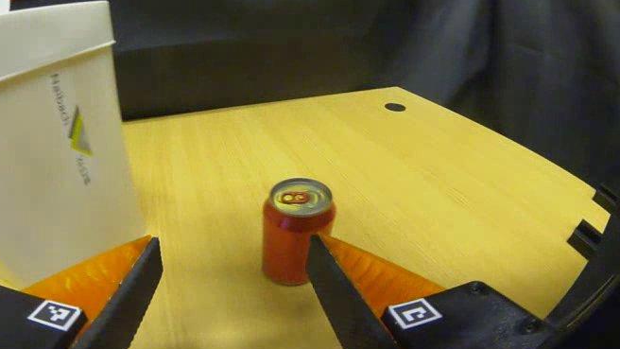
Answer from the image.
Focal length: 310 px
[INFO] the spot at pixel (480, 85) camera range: 802 mm
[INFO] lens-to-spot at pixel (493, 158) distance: 500 mm
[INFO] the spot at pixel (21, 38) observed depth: 86 mm
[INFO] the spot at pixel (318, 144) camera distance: 505 mm
